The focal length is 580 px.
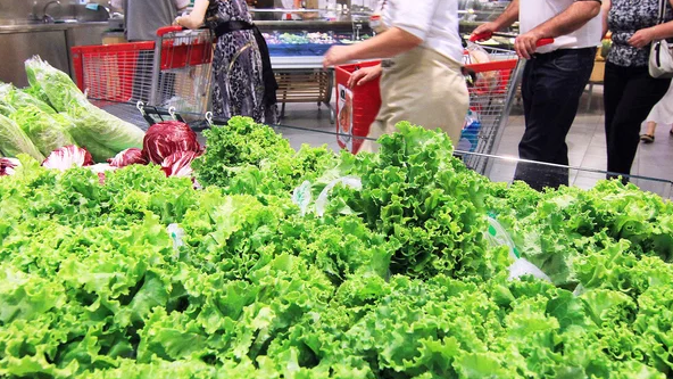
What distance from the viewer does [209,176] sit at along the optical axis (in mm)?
1840

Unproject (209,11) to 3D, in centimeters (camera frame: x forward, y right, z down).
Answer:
(457, -102, -143)

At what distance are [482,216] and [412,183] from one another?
0.17 meters

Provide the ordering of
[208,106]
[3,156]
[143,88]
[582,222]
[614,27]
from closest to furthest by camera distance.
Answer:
[582,222], [3,156], [614,27], [143,88], [208,106]

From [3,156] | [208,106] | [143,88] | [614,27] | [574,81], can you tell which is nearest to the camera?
[3,156]

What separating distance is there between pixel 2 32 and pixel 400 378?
6.38 m

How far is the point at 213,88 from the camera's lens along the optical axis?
17.6ft

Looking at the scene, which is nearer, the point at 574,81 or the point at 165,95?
the point at 574,81

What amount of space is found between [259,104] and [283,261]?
13.6 feet

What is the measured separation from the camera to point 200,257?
3.92 feet

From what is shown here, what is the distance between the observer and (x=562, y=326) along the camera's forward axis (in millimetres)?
1064

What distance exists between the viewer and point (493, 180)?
2174 millimetres

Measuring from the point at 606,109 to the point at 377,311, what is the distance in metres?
3.42

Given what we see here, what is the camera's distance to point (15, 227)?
1.31m

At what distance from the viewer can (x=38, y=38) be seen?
6352mm

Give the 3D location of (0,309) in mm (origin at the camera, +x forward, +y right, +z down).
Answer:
(1006, -593, 211)

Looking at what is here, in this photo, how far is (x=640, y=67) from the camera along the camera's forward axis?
3.55m

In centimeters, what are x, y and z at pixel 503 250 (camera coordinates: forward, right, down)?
(125, 35, 13)

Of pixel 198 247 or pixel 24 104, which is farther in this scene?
pixel 24 104

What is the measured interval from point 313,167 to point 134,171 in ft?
1.79

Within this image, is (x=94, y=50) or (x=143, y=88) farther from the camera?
(x=143, y=88)

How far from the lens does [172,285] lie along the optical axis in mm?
1084

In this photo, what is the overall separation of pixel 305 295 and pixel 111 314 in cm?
36
